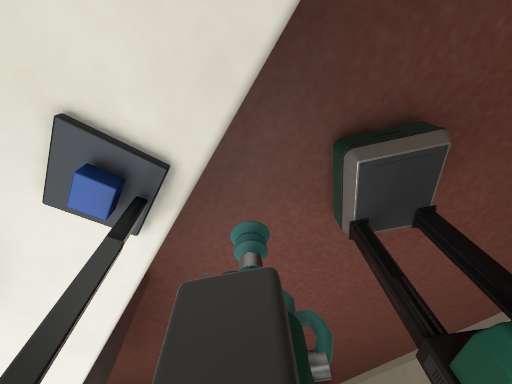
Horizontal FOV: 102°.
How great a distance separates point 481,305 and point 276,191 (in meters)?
2.771

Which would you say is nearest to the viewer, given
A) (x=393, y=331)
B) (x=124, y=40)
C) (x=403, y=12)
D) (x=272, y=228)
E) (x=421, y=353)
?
(x=124, y=40)

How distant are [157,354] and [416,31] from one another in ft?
11.810

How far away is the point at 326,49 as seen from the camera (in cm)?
90.9

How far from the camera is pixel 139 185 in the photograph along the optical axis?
0.239 metres

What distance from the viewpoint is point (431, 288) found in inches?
79.26

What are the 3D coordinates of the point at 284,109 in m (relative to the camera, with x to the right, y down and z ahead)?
(0.141, -0.409, 1.037)

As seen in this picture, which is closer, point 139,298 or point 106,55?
point 106,55

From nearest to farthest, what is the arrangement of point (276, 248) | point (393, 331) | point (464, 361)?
point (464, 361)
point (276, 248)
point (393, 331)

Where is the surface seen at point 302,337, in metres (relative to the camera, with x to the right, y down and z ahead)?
(0.017, 0.053, 0.077)

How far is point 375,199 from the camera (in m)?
1.060

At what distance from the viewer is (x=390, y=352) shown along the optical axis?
2849mm

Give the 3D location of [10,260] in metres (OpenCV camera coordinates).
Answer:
(-0.365, 0.102, 0.311)

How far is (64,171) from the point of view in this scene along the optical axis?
22.5 centimetres

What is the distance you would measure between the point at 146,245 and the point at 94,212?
0.322ft

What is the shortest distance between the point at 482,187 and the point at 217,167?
1715 millimetres

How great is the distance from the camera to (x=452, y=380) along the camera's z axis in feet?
1.844

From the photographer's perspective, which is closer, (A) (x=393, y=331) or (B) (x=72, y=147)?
(B) (x=72, y=147)

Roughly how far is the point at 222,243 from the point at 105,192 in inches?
53.90

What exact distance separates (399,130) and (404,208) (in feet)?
1.329

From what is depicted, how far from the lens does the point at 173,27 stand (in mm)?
173

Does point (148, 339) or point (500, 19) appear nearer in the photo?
point (500, 19)

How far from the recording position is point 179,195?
0.865ft
